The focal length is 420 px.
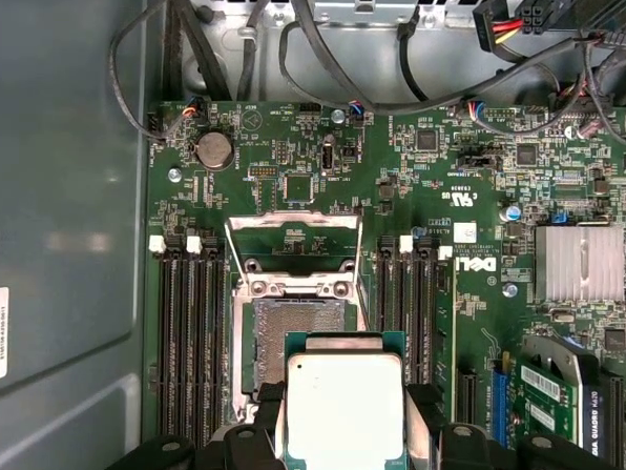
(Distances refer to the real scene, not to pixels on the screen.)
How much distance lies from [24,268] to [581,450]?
0.179 metres

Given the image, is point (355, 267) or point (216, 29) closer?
point (355, 267)

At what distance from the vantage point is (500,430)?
22.6 centimetres

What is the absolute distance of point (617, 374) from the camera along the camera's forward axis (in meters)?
0.229

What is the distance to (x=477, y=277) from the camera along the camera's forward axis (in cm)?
23.7

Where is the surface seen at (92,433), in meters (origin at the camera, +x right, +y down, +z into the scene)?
(-0.106, 0.096, 0.200)

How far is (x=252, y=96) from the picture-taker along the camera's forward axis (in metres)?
0.260

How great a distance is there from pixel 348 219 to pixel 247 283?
6.7cm

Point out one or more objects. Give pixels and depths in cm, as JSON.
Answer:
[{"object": "green board", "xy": [332, 158], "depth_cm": 23.2}]

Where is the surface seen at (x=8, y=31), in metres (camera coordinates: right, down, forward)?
(-0.100, -0.067, 0.138)

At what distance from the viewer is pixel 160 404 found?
0.239m

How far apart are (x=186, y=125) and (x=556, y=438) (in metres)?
0.229

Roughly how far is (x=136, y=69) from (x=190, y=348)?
0.159 metres

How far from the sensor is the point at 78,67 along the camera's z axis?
0.178 metres

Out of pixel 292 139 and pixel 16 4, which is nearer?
pixel 16 4

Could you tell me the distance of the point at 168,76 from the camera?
0.857ft

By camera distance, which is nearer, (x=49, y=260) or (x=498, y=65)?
(x=49, y=260)

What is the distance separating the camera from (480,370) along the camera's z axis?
0.773 feet
